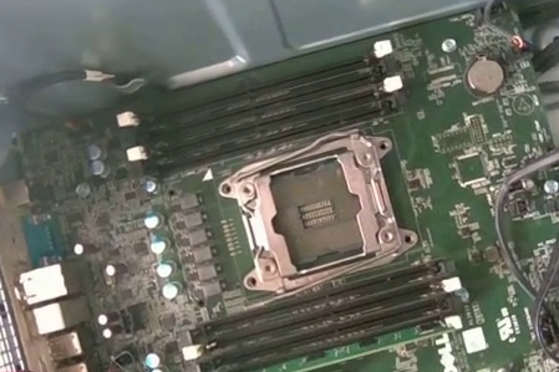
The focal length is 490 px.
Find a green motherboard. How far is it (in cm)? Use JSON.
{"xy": [461, 123], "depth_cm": 28.7}
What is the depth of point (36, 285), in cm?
25.9
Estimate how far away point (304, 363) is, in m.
0.263
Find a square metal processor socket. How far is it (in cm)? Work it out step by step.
Location: (314, 202)
Opposite edges: (246, 230), (387, 193)
Size in pixels = sqrt((387 - 246)^2 + (230 - 193)^2) = 146 px
True size: about 8.4 cm
Distance = focal length * true size / size in pixels = 490 * 8.4 / 146 = 28.2 cm
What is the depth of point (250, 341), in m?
0.285
